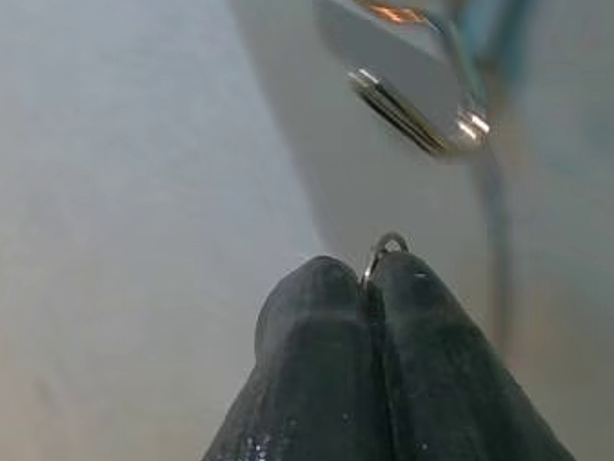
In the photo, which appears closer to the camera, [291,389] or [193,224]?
[291,389]

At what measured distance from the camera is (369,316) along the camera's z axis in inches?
3.25

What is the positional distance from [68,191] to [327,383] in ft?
0.582

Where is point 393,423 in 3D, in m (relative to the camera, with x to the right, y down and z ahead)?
(0.008, 0.018, 0.068)

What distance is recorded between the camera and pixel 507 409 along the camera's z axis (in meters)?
0.067

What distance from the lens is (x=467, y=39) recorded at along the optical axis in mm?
102

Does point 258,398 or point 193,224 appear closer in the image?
point 258,398

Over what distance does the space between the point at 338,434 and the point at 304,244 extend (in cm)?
8.1

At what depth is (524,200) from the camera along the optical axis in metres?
0.105

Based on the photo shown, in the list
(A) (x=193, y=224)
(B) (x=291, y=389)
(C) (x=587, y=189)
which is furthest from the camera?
(A) (x=193, y=224)

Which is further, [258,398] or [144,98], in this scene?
[144,98]

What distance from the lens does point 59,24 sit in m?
0.201

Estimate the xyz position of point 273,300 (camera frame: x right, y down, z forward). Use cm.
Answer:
(-0.4, 0.9, 9.1)

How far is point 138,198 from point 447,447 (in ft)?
0.469

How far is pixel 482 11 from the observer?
0.099 meters

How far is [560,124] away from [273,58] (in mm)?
58

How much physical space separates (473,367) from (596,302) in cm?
3.8

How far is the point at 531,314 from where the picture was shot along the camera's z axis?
0.109m

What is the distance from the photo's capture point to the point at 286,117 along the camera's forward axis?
0.453 feet

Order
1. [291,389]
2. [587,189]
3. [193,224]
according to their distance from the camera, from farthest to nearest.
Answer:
[193,224]
[587,189]
[291,389]

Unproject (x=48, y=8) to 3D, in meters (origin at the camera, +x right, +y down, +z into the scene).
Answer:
(-0.072, -0.062, 0.204)

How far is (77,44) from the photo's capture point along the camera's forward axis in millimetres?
196
